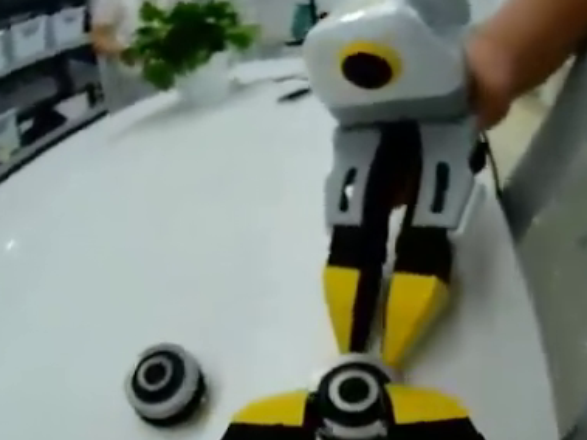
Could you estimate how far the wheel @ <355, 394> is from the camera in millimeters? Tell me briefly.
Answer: About 119mm.
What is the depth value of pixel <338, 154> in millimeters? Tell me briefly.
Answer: The depth is 185mm.
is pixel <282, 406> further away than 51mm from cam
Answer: Yep
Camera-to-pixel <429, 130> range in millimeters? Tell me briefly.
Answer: That's 152mm.
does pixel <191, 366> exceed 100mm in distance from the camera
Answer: Yep
